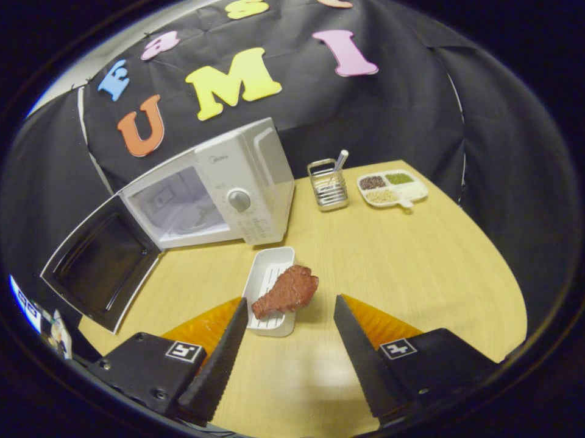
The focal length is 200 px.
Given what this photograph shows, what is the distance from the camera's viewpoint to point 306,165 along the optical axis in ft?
2.43

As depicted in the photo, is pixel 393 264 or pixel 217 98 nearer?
pixel 393 264

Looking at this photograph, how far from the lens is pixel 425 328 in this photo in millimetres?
164

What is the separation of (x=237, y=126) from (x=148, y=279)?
693mm

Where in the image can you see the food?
[286,291]

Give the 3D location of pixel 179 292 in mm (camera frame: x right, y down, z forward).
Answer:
(-244, 182, 344)

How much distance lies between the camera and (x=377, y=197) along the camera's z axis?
43.3cm

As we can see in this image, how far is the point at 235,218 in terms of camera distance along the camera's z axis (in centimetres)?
35.9

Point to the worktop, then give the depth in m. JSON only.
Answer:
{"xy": [414, 256], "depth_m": 0.275}

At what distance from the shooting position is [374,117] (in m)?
0.59

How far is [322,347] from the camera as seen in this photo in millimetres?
194

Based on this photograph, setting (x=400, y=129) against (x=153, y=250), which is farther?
(x=400, y=129)

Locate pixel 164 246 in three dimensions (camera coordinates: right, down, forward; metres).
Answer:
(-0.386, 0.091, 0.491)

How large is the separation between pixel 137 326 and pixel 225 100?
900 millimetres

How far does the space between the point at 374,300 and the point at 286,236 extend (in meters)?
0.25

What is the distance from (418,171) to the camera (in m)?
0.68

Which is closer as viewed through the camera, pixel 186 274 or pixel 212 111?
pixel 186 274

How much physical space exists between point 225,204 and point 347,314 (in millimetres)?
297

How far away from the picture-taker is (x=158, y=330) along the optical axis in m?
0.26
